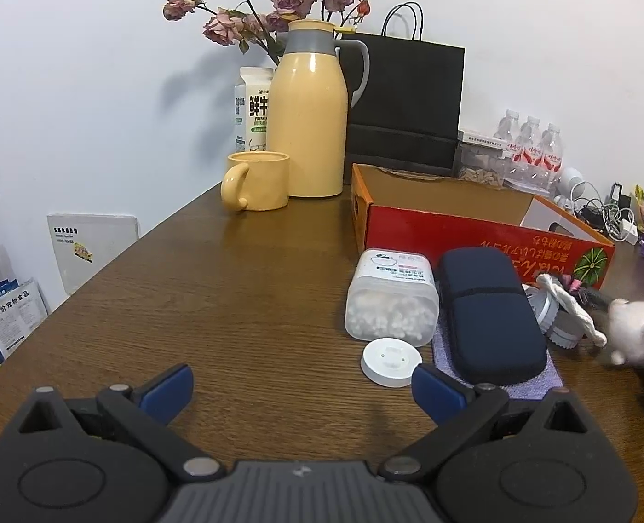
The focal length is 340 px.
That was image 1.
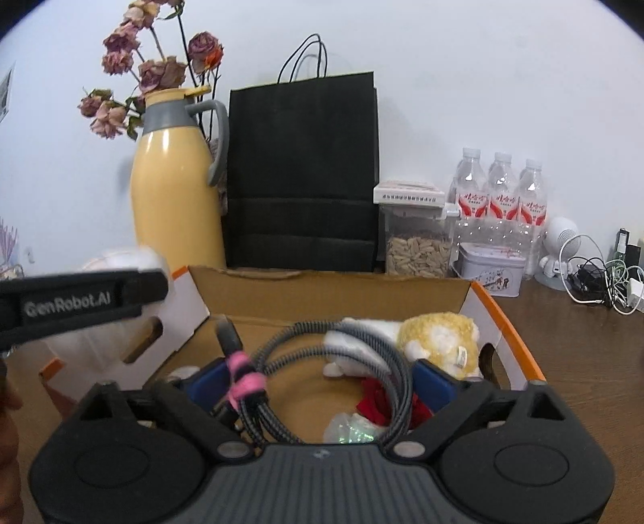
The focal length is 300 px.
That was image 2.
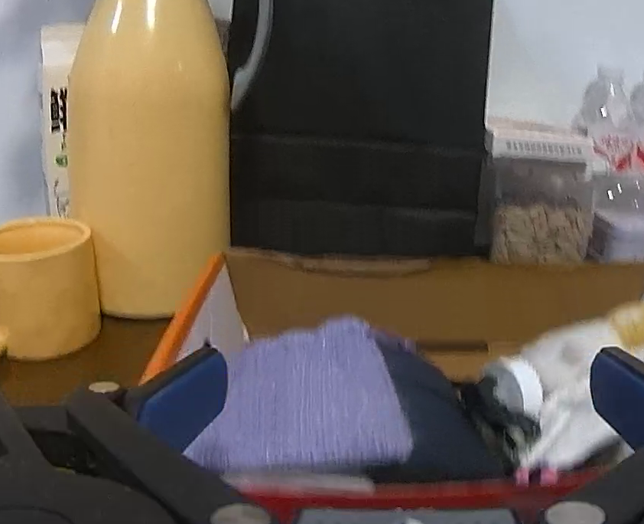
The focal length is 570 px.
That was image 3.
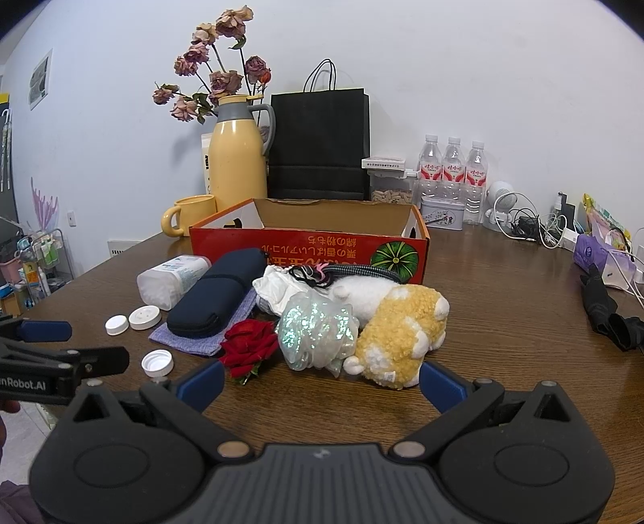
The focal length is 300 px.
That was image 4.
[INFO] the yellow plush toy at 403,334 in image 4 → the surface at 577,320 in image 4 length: 0.31 m
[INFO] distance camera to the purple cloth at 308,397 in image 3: 0.24 m
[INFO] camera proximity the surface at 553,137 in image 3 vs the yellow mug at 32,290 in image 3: the yellow mug at 32,290 in image 3
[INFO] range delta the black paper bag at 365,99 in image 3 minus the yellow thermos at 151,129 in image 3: 0.12 m
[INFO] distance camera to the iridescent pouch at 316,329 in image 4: 0.22 m
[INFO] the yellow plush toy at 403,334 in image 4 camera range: 0.21 m
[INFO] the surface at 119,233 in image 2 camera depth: 0.73 m
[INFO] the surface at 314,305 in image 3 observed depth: 0.40 m
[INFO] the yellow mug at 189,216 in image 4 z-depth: 0.59 m
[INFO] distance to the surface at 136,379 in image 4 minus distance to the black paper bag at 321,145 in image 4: -0.46 m
